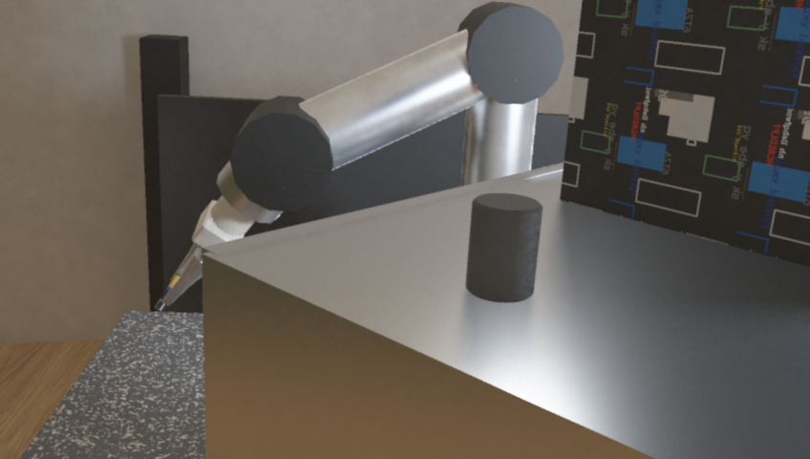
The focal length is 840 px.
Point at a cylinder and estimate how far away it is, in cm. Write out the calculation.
Position in the image: (503, 247)
Opposite edges: (498, 301), (508, 193)
Apparent size = sqrt((508 - 498)**2 + (301 - 193)**2) = 108 px
True size ~ 4.0 cm
Distance from the camera = focal length * true size / apparent size = 840 * 4.0 / 108 = 31.1 cm
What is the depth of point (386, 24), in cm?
310.1
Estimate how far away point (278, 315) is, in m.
0.312
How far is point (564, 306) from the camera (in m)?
0.307
